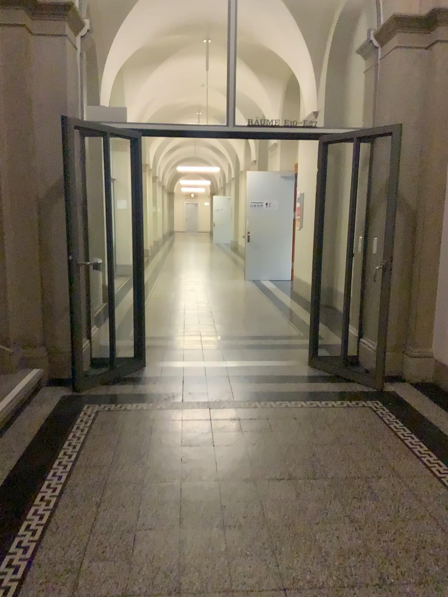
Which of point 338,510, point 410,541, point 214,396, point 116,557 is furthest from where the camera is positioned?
point 214,396

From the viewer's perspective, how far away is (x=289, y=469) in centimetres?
280

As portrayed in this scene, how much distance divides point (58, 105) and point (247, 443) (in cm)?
307

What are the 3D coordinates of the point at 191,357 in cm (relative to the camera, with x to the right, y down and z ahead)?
(-31, 64, 488)

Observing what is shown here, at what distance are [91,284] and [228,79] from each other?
2270mm

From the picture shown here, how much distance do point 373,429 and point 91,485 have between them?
186 centimetres

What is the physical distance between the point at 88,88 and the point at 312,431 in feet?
11.6

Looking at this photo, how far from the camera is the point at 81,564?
6.63ft

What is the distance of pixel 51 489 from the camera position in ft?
8.38

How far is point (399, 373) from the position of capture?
4.41 meters

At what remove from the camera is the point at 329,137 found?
434cm

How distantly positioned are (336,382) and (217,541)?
230cm

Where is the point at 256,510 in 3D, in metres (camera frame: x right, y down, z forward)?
(0.16, 1.06, 2.40)

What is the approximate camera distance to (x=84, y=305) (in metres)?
4.47

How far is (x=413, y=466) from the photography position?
2873 mm

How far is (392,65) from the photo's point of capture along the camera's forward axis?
4.26 m

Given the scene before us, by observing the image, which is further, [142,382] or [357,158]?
[357,158]

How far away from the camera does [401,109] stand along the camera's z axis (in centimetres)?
426

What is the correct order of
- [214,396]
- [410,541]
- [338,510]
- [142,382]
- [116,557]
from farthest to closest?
1. [142,382]
2. [214,396]
3. [338,510]
4. [410,541]
5. [116,557]

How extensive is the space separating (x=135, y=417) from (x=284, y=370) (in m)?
1.57

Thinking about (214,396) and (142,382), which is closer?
(214,396)

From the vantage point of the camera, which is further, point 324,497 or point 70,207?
point 70,207

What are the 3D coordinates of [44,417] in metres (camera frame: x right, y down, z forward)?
(-1.24, 0.87, 3.43)
